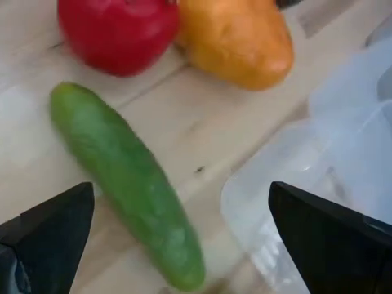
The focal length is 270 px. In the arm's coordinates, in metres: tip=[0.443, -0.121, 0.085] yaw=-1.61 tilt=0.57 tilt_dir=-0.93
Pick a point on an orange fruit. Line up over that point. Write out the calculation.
Orange fruit: pixel (236, 41)
Spot straight below the gripper: (137, 182)
Gap right in the image ≈ 0.063 m
Gap up in the image ≈ 0.088 m
Image right, in the arm's axes = (cos(yaw), sin(yaw)) = (cos(-1.61), sin(-1.61)) = (-0.039, -0.999)
Image up, in the arm's axes = (-sin(yaw), cos(yaw)) = (0.999, -0.039)
Move = gap right × image right + gap up × image up = 0.063 × (-0.039, -0.999) + 0.088 × (0.999, -0.039) = (0.085, -0.066) m
Goal = tip + move = (0.443, -0.121) + (0.085, -0.066) = (0.528, -0.187) m
Length of the move = √(0.085² + (-0.066)²) = 0.108 m
Lined up already (within 0.02 m)? 0.108 ≥ 0.02, so no
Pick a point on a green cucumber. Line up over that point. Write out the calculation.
Green cucumber: pixel (126, 175)
Spot straight below the gripper: (137, 182)
Gap right in the image ≈ -0.006 m
Gap up in the image ≈ 0.005 m
Image right, in the arm's axes = (cos(yaw), sin(yaw)) = (cos(-1.61), sin(-1.61)) = (-0.039, -0.999)
Image up, in the arm's axes = (-sin(yaw), cos(yaw)) = (0.999, -0.039)
Move = gap right × image right + gap up × image up = -0.006 × (-0.039, -0.999) + 0.005 × (0.999, -0.039) = (0.005, 0.006) m
Goal = tip + move = (0.443, -0.121) + (0.005, 0.006) = (0.448, -0.115) m
Length of the move = √(0.005² + 0.006²) = 0.008 m
Lined up already (within 0.02 m)? 0.008 < 0.02, so yes
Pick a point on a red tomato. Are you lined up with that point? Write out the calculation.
Red tomato: pixel (116, 32)
Spot straight below the gripper: (137, 182)
Gap right in the image ≈ -0.017 m
Gap up in the image ≈ 0.078 m
Image right, in the arm's axes = (cos(yaw), sin(yaw)) = (cos(-1.61), sin(-1.61)) = (-0.039, -0.999)
Image up, in the arm's axes = (-sin(yaw), cos(yaw)) = (0.999, -0.039)
Move = gap right × image right + gap up × image up = -0.017 × (-0.039, -0.999) + 0.078 × (0.999, -0.039) = (0.079, 0.014) m
Goal = tip + move = (0.443, -0.121) + (0.079, 0.014) = (0.522, -0.107) m
Length of the move = √(0.079² + 0.014²) = 0.080 m
Lined up (within 0.02 m)? 0.080 ≥ 0.02, so no
